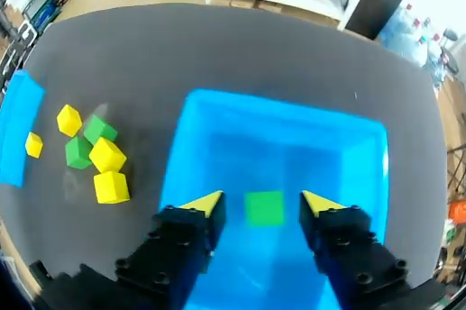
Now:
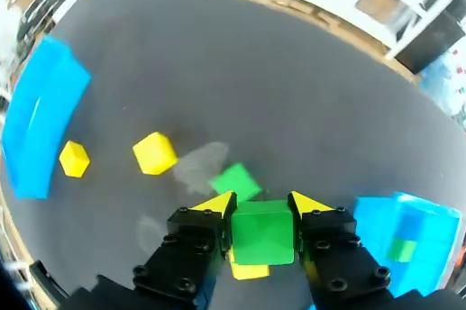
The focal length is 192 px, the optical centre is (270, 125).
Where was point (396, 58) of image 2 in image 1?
[348, 28]
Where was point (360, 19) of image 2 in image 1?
[301, 0]
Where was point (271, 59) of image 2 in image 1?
[142, 41]
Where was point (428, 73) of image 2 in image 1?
[387, 35]
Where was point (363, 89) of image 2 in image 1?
[218, 36]
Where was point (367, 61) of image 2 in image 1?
[228, 14]
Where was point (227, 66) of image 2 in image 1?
[115, 57]
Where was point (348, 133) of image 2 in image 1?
[195, 74]
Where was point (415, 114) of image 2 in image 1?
[294, 42]
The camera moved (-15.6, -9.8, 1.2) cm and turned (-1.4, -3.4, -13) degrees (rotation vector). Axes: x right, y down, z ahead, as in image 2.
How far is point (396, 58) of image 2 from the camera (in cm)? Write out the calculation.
In image 1: (348, 28)
Lens distortion: too large to triangulate
Depth by eye ≈ 123.4 cm
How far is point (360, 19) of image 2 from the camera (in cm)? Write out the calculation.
In image 1: (301, 0)
Lens distortion: too large to triangulate
Depth by eye ≈ 109.2 cm
